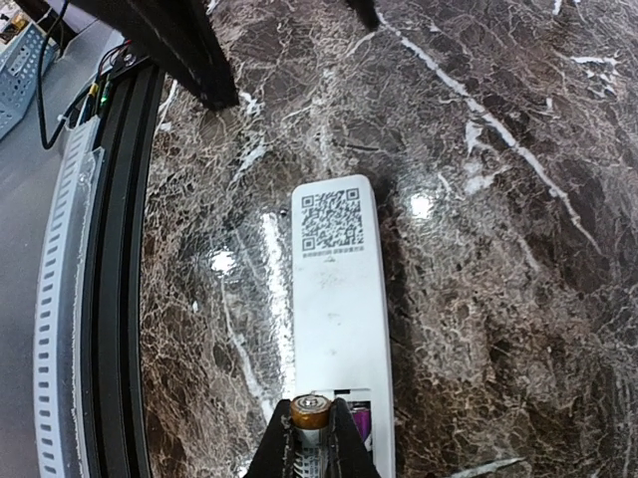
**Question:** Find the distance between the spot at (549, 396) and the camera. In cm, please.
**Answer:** 10.6

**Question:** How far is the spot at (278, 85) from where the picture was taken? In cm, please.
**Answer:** 21.1

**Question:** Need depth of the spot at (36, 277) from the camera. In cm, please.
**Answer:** 22.5

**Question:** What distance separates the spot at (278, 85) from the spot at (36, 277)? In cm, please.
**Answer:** 25.2

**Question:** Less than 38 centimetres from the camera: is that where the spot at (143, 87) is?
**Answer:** yes

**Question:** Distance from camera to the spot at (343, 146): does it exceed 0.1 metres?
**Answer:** yes

